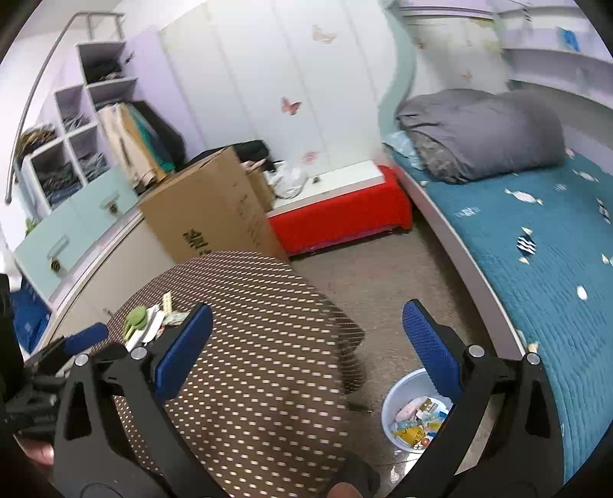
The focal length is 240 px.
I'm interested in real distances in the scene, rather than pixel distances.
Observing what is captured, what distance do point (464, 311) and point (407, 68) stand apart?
1.350 m

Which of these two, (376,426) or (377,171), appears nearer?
(376,426)

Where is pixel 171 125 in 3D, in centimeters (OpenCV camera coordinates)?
(-90.1, -73.1, 124.2)

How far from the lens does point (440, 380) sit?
0.065 meters

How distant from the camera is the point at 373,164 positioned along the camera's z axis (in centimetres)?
136.9

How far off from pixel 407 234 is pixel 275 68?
127.8 centimetres

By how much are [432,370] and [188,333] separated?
9.6 centimetres

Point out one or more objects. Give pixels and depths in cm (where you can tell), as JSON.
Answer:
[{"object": "grey duvet", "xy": [479, 130], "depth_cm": 69.6}, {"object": "pale blue basin", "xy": [399, 387], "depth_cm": 49.0}, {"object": "teal cover", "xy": [536, 249]}]

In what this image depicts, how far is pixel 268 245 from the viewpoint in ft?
3.849

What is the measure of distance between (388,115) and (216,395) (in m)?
1.507

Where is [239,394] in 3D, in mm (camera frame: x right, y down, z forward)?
(-70, 160, 193)

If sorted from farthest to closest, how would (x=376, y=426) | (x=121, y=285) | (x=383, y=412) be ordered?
(x=121, y=285) > (x=376, y=426) > (x=383, y=412)

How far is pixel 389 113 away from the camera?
4.061ft

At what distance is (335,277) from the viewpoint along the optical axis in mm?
1269

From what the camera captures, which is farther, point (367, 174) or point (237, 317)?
point (367, 174)

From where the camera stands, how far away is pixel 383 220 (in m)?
1.289

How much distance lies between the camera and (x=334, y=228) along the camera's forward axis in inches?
52.09

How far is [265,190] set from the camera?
1.297 m
